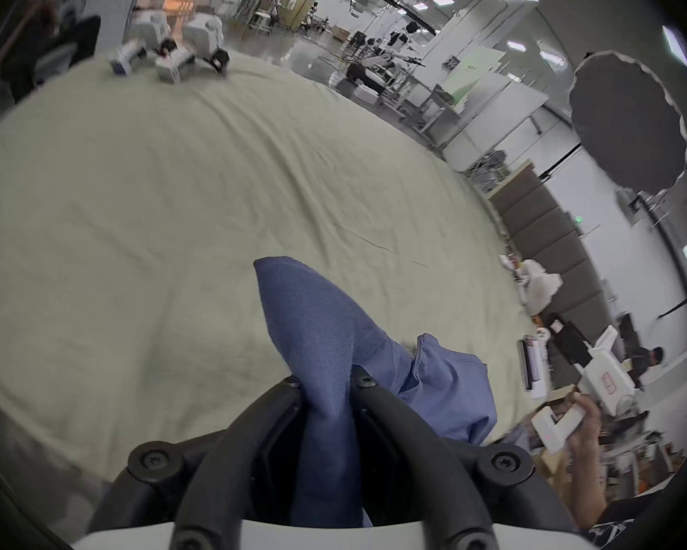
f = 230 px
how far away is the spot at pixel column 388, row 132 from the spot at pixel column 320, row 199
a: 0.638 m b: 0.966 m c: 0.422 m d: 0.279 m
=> a
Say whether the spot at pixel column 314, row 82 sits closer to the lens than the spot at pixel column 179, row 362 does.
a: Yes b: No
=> b
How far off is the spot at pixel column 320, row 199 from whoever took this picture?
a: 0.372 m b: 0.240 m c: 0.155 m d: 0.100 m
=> a
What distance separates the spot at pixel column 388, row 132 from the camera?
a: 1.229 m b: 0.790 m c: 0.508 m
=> b
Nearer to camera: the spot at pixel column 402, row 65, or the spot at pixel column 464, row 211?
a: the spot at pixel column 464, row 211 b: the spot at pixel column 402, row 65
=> a
